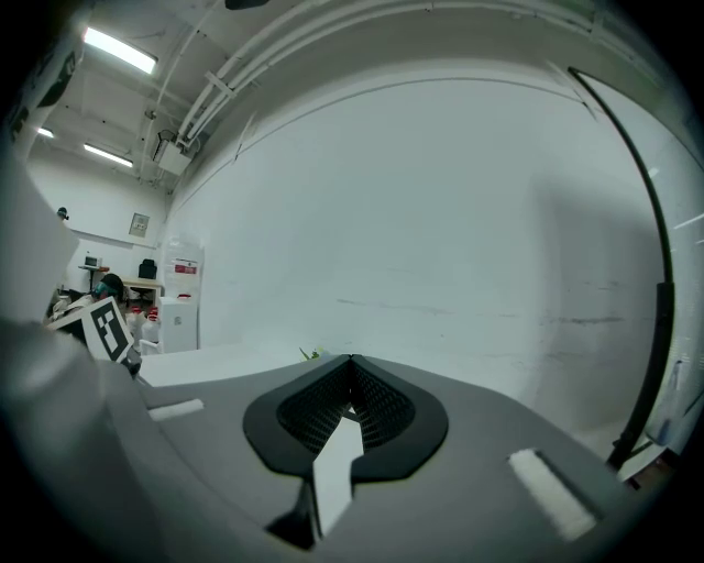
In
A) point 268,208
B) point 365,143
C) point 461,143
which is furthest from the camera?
point 268,208

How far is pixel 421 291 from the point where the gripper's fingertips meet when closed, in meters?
0.384

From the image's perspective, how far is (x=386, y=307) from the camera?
0.471 metres

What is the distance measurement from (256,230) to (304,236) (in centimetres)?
35.3

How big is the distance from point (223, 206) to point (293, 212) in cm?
86.0

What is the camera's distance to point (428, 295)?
428mm

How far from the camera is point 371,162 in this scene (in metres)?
0.552

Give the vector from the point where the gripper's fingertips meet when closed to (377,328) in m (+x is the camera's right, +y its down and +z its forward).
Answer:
(0.080, 0.098, 0.368)

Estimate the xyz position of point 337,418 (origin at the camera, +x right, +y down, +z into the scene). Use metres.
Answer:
(-0.010, 0.092, 0.088)

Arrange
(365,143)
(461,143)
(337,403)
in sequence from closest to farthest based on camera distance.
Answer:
(337,403)
(461,143)
(365,143)

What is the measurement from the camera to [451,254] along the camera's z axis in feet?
1.359

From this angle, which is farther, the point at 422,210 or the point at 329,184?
the point at 329,184

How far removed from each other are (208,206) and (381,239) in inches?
67.95

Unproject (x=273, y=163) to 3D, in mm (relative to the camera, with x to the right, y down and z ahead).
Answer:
(-481, -687, 826)

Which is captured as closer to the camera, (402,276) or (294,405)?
(294,405)

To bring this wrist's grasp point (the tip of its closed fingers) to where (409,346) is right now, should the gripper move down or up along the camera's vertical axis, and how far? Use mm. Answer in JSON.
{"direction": "down", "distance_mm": 142}

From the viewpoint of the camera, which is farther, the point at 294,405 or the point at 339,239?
the point at 339,239

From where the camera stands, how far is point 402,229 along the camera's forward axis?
1.570 feet

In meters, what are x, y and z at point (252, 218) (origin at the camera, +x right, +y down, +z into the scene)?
(-0.565, -0.331, 0.818)

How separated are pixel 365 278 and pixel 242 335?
2.379 ft

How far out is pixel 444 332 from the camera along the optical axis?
1.305ft

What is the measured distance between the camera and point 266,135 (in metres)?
0.954

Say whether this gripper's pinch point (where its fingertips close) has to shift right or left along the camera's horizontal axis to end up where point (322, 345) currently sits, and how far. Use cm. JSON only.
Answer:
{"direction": "left", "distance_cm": 9.8}

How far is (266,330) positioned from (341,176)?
0.722m

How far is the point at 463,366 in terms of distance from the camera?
36.4 cm

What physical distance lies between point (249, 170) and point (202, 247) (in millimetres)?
761

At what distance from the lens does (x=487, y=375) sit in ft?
1.089
